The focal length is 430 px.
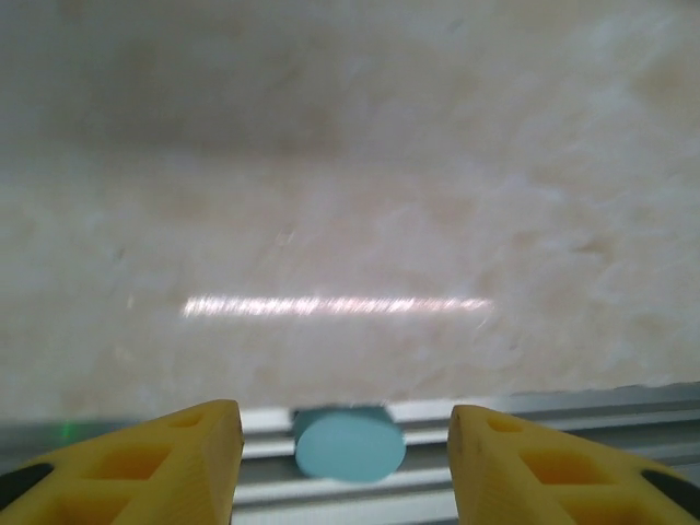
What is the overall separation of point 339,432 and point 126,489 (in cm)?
16.7

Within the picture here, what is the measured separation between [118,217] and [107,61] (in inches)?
2.20

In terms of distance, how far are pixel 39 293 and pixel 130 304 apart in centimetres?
3.4

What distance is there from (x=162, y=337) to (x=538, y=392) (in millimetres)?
200

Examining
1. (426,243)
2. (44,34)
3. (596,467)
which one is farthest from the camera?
(426,243)

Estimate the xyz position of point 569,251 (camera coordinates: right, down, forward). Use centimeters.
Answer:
(11.4, -0.8, 21.5)

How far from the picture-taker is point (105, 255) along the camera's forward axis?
0.17m

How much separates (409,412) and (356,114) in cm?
15.2

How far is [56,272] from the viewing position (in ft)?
0.56

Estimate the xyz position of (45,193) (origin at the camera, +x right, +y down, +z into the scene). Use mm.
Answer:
(-111, -27, 160)

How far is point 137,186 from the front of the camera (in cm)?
16.5

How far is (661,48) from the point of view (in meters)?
0.19

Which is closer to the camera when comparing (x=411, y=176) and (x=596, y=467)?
(x=596, y=467)

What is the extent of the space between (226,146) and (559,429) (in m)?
0.24

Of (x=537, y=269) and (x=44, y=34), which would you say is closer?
(x=44, y=34)

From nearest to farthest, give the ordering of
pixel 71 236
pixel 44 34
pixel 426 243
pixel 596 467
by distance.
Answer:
pixel 596 467, pixel 44 34, pixel 71 236, pixel 426 243

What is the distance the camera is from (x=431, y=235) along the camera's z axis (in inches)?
7.76

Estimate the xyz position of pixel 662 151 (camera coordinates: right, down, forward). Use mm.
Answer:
(156, -56, 208)

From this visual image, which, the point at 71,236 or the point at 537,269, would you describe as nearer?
the point at 71,236

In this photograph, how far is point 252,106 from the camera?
165 millimetres

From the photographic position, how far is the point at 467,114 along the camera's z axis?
18.3 cm

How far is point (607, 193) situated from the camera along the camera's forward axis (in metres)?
0.21

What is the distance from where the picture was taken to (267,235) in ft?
0.60
